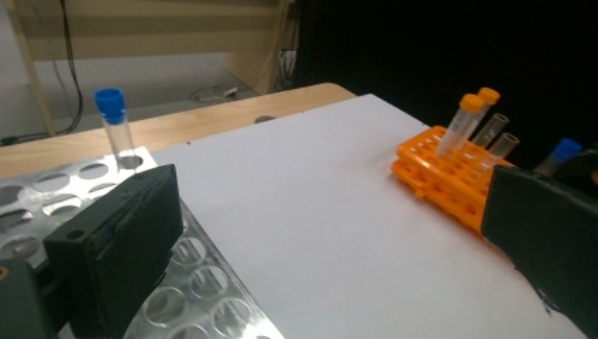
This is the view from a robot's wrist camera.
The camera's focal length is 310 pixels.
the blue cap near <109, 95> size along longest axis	2 centimetres
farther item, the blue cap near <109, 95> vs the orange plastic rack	The orange plastic rack
